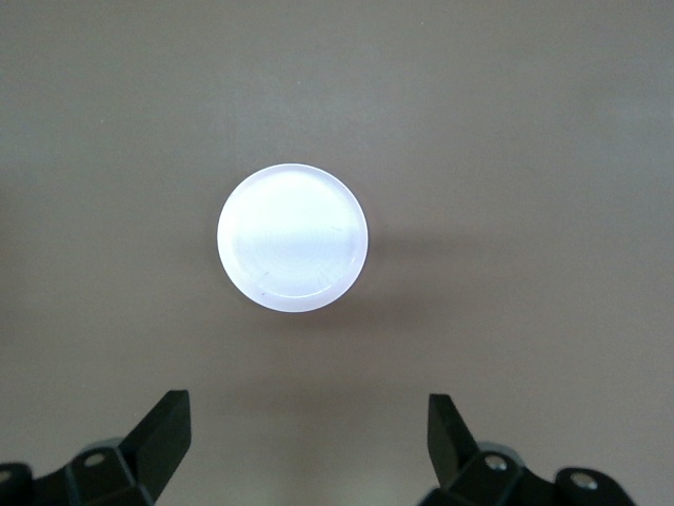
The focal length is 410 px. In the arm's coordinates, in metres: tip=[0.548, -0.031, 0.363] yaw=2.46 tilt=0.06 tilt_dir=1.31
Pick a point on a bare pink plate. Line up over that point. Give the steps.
Bare pink plate: at (294, 237)
Spot straight below the gripper: (321, 254)
Gap right in the picture ≈ -0.033 m
Gap up in the picture ≈ 0.022 m
Picture right, in the arm's axes = (cos(yaw), sin(yaw)) = (cos(2.46), sin(2.46)) = (-0.777, 0.630)
Picture up, in the arm's axes = (-sin(yaw), cos(yaw)) = (-0.630, -0.777)
Move = gap right × picture right + gap up × picture up = -0.033 × (-0.777, 0.630) + 0.022 × (-0.630, -0.777) = (0.012, -0.038) m
Goal = tip + move = (0.548, -0.031) + (0.012, -0.038) = (0.560, -0.069) m
Distance to move = √(0.012² + (-0.038)²) = 0.040 m
Lined up before moving (within 0.02 m)? 0.040 ≥ 0.02, so no
